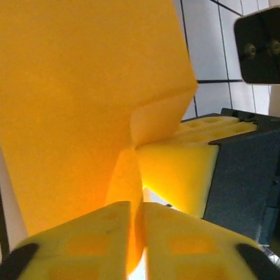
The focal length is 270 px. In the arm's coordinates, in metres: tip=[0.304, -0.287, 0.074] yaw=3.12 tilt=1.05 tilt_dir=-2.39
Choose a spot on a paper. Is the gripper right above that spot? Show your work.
Paper: pixel (70, 73)
Spot straight below the gripper: (35, 200)
Error right in the picture ~ 0.011 m
Error up in the picture ~ 0.066 m
Picture right, in the arm's axes = (cos(yaw), sin(yaw)) = (cos(3.12), sin(3.12)) = (-1.000, 0.022)
Picture up, in the arm's axes = (-sin(yaw), cos(yaw)) = (-0.022, -1.000)
Move = error right * picture right + error up * picture up = 0.011 * (-1.000, 0.022) + 0.066 * (-0.022, -1.000) = (-0.012, -0.066) m
Goal = tip + move = (0.304, -0.287) + (-0.012, -0.066) = (0.292, -0.353) m
Length of the move = sqrt((-0.012)**2 + (-0.066)**2) = 0.067 m
Lined up (within 0.02 m)? 0.067 >= 0.02, so no
